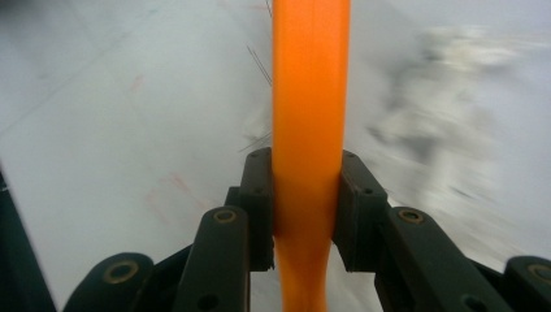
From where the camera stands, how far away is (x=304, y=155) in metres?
0.084

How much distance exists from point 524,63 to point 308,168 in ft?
0.479

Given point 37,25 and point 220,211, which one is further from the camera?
point 37,25

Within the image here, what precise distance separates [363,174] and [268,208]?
31 millimetres

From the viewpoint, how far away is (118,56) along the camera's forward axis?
202 millimetres

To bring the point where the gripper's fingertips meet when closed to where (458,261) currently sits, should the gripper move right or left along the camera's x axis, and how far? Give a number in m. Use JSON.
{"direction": "right", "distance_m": 0.027}

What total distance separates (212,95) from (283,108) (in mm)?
110

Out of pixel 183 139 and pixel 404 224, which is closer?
pixel 404 224

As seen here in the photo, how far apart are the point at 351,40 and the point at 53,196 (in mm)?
218

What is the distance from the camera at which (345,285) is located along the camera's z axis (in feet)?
0.442

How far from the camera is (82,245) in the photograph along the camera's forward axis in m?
0.177

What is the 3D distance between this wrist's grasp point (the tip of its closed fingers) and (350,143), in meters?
0.057

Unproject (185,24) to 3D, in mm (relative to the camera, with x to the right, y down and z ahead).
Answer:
(-63, -92, 197)

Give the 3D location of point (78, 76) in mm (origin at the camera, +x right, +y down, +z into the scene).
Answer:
(-144, -58, 205)

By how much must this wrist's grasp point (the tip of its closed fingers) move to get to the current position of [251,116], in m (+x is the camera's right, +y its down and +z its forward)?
(-0.023, -0.030, 0.059)

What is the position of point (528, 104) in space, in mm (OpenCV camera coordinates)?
(129, -26, 143)

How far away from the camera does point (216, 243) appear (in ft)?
0.201

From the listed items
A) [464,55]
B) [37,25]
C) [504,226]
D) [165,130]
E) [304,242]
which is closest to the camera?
[304,242]

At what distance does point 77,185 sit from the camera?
187 mm

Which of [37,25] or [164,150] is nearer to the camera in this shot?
[164,150]

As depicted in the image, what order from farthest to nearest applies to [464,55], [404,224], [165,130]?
1. [165,130]
2. [464,55]
3. [404,224]

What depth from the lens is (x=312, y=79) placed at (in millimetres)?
79

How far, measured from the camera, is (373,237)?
7.6cm

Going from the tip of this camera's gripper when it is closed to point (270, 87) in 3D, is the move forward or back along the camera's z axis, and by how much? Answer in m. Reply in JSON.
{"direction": "forward", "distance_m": 0.062}

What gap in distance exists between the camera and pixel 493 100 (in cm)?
14.6

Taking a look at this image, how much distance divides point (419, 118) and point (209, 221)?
130mm

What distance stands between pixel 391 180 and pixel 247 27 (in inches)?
5.17
